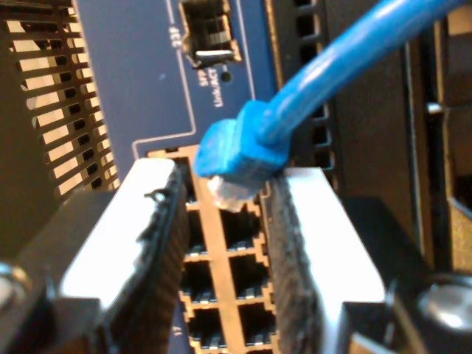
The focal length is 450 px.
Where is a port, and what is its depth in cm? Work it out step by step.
Position in the image: (210, 46)
Opposite edges: (184, 35), (230, 26)
Apparent size = √((230 - 184)² + (35 - 26)²) = 47 px
Actual size ≈ 1.1 cm
Depth = focal length · actual size / apparent size = 450 · 1.1 / 47 = 10.5 cm
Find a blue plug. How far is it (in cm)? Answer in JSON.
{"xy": [243, 150], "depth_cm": 9.0}
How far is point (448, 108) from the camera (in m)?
0.10
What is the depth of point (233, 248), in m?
0.12
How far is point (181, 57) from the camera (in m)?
0.10
